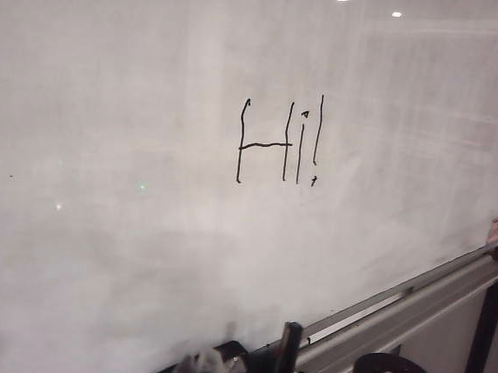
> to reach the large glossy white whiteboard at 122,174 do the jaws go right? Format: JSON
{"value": false}
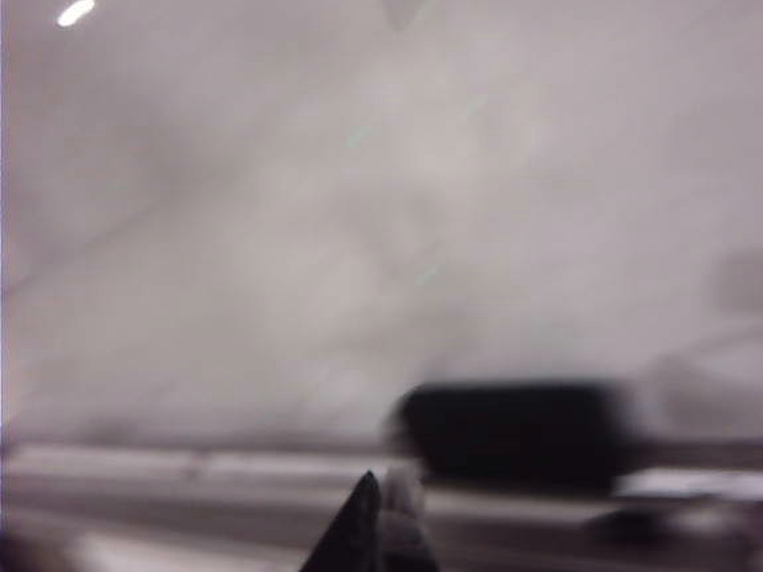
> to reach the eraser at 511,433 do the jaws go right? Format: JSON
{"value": true}
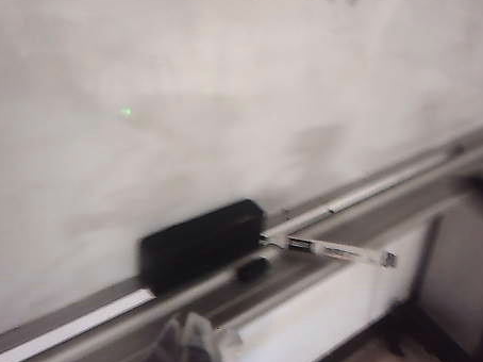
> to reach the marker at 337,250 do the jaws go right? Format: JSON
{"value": true}
